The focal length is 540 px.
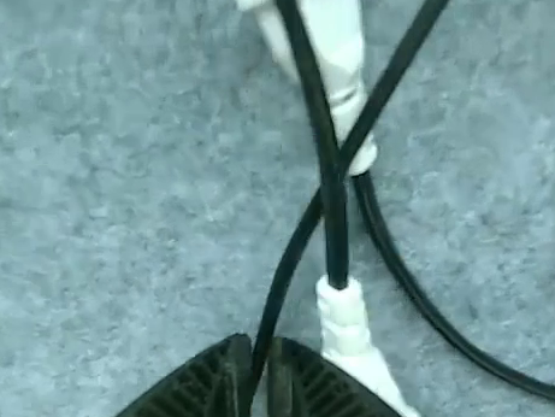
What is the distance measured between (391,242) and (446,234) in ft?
0.04

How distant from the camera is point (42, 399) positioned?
0.439 ft

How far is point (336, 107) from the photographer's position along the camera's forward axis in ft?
0.33

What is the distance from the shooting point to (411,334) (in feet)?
0.41

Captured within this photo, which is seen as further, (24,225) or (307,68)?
(24,225)

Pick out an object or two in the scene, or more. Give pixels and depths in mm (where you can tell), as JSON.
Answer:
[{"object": "black cord", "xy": [378, 97]}, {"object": "white plug", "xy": [360, 351], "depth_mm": 112}]

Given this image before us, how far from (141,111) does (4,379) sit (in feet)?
0.24

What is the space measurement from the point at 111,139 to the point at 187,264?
0.102 ft

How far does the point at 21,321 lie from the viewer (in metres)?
0.13

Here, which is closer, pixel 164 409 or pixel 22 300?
pixel 164 409

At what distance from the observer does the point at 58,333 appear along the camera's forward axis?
0.13 m

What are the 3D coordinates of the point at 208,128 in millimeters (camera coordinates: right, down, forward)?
(-14, -16, 113)

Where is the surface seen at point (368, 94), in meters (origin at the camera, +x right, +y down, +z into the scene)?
(0.018, -0.023, 0.109)

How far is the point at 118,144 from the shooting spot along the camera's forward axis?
11.5 cm

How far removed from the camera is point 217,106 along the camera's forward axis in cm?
11.2

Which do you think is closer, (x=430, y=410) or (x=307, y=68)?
(x=307, y=68)

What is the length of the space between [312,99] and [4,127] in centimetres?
6.4

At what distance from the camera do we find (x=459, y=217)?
117 mm
